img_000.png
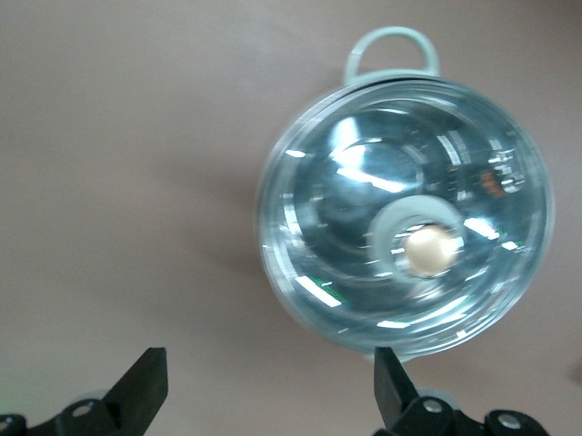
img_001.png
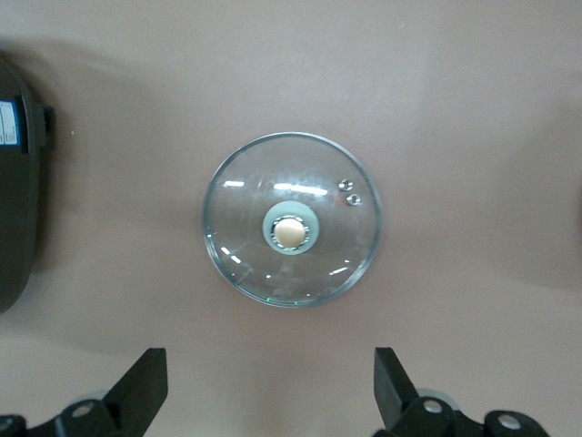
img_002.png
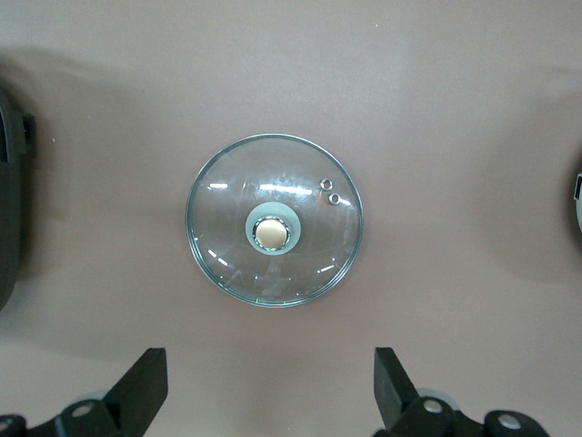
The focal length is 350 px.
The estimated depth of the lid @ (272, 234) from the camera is 423 mm.
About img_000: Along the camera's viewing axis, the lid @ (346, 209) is 394 mm out.
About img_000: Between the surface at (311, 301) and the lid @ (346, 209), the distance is 114 mm.
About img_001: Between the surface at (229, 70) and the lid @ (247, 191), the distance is 152 mm.
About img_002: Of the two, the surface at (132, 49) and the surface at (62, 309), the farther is the surface at (62, 309).
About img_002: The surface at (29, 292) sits 506 mm from the camera.
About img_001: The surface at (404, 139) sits 449 mm from the camera.
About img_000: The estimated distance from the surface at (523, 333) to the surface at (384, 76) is 444 mm.
